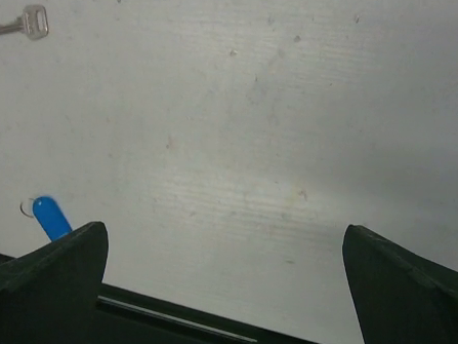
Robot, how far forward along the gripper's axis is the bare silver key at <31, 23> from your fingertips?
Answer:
21.0 centimeters.
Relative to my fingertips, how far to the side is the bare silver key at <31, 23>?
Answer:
Left by 15.3 centimeters.
